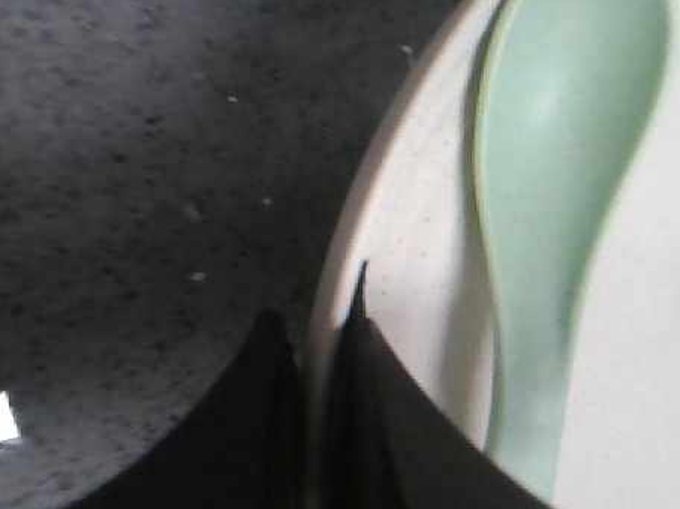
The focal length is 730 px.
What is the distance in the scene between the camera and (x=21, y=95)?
6.37 inches

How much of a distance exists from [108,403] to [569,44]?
13.5 centimetres

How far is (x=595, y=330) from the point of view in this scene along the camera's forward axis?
186 millimetres

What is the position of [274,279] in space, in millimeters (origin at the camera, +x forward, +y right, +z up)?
(206, -18, -7)

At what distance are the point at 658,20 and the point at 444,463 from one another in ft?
0.433

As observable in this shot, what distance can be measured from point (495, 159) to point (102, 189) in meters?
0.092

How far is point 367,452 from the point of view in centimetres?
8.5

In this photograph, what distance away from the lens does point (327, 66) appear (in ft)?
0.702

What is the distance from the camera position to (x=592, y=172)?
0.576 ft

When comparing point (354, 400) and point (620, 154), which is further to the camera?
point (620, 154)

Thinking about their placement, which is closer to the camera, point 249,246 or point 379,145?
point 379,145

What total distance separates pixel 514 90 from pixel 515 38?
0.012 meters

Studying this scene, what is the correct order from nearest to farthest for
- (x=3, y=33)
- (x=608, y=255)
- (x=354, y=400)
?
(x=354, y=400) → (x=3, y=33) → (x=608, y=255)

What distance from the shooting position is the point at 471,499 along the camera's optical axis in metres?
0.074

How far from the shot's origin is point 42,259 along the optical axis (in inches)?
6.57

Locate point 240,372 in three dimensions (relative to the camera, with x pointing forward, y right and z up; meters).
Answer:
(0.101, -0.014, -0.016)

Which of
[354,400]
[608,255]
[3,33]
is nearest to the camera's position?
[354,400]

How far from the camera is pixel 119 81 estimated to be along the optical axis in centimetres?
17.6

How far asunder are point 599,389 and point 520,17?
0.315ft

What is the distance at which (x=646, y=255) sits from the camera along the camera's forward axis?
190 mm

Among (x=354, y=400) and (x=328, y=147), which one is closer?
(x=354, y=400)

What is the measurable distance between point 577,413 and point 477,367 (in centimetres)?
3.6

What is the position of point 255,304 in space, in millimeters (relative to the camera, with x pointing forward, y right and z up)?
(202, -23, -14)
